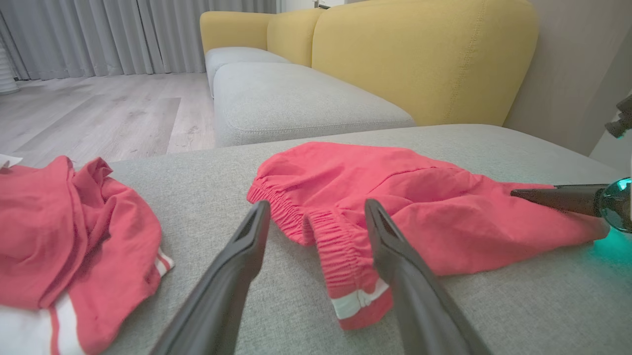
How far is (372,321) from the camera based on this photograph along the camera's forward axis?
0.444 ft

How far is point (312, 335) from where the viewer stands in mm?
143

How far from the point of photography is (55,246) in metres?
0.149

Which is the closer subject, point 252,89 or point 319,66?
point 252,89

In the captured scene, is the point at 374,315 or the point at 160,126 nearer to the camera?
the point at 374,315

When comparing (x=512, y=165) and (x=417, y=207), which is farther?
(x=512, y=165)

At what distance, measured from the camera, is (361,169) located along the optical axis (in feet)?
0.695

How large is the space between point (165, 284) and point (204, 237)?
45mm

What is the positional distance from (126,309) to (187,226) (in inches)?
3.43

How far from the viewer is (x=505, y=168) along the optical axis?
0.336 meters

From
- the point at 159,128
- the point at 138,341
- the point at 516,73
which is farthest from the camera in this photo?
the point at 159,128

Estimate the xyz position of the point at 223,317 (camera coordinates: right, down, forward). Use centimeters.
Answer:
(-2.4, 3.3, 6.0)

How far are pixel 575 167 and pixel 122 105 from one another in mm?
2386

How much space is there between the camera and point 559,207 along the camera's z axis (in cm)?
22.1

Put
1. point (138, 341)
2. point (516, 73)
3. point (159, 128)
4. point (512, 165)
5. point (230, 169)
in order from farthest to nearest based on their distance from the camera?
point (159, 128), point (516, 73), point (512, 165), point (230, 169), point (138, 341)

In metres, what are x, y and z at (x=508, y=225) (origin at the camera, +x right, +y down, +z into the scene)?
(0.159, 0.030, 0.195)

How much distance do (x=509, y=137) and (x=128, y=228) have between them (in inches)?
24.59

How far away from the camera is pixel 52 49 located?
2382mm

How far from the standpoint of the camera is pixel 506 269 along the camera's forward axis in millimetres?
190

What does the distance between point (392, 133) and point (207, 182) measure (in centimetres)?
33.5

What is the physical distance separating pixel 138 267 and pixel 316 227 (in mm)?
112

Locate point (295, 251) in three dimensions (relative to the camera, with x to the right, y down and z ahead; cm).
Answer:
(-1.7, 5.0, 19.1)

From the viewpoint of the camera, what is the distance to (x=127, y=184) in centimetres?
26.4
